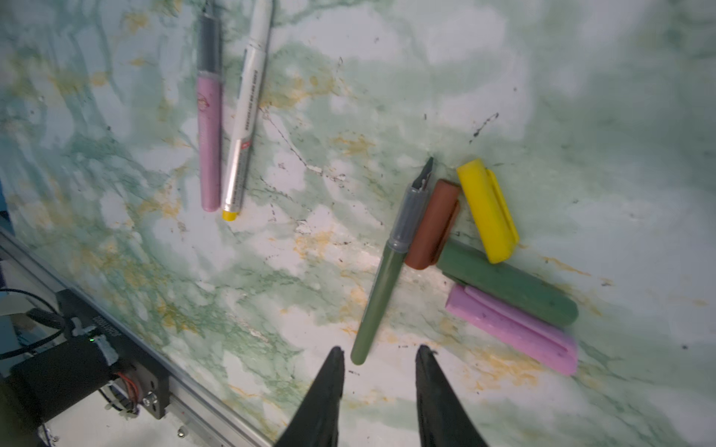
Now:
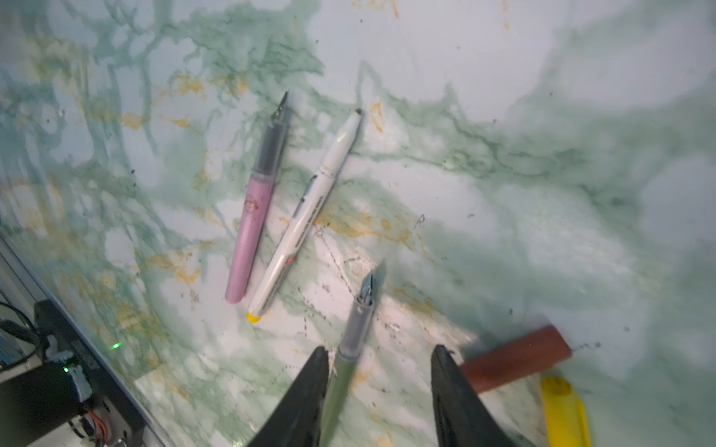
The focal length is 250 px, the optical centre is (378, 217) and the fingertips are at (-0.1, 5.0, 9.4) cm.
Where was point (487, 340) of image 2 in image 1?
[413, 152]
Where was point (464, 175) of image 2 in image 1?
[363, 3]
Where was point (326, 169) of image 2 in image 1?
[253, 41]
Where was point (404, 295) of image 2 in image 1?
[342, 142]
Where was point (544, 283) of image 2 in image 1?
[444, 76]
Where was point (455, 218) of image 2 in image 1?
[365, 48]
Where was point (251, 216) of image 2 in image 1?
[205, 115]
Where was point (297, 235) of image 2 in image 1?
[244, 117]
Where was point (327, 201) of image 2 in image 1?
[264, 79]
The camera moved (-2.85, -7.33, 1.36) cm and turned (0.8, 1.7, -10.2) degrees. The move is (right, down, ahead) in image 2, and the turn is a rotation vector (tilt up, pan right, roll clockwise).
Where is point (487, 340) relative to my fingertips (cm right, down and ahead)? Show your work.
Match in image 1: (413, 152)
Lens distortion: small
Without the rotation = (413, 152) rotated by (-0.8, -1.7, 10.2) degrees = (416, 162)
Shift in y = 162 − 340 = -178 px
Pixels from centre = 162 − 217 = -55 px
Depth = (focal length × move down − pixels from centre × move ahead) / shift = (250 × (-7.33) − (-55) × 1.36) / (-178) = (-1832.5 − (-74.8)) / (-178) = -1757.7 / (-178) = 9.9 cm
Right of the camera ≈ 4.3 cm
Down from the camera ≈ 4.6 cm
Offset = (right, down, depth) − fingertips = (4.3, 4.6, 9.9) − (-0.1, 5.0, 9.4) = (4.4, -0.4, 0.5) cm
Would the fingertips close on that exact spot? maybe
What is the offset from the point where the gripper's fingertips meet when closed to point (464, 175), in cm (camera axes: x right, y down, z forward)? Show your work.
Match in image 1: (363, 3)
Lens distortion: small
Without the rotation = (363, 3) rotated by (-0.8, -1.7, 10.2) degrees = (393, 9)
Shift in y = 9 − 175 = -166 px
Pixels from centre = 9 − 217 = -208 px
Depth = (focal length × move down − pixels from centre × move ahead) / shift = (250 × (-7.33) − (-208) × 1.36) / (-166) = (-1832.5 − (-282.88)) / (-166) = -1549.62 / (-166) = 9.3 cm
Right of the camera = (x − centre x) × depth / focal length = (464 − 378) × 9.3 / 250 = 3.2 cm
Down from the camera = (y − centre y) × depth / focal length = (175 − 217) × 9.3 / 250 = -1.6 cm
Offset = (right, down, depth) − fingertips = (3.2, -1.6, 9.3) − (-0.1, 5.0, 9.4) = (3.3, -6.6, -0.1) cm
Would the fingertips close on that exact spot? no
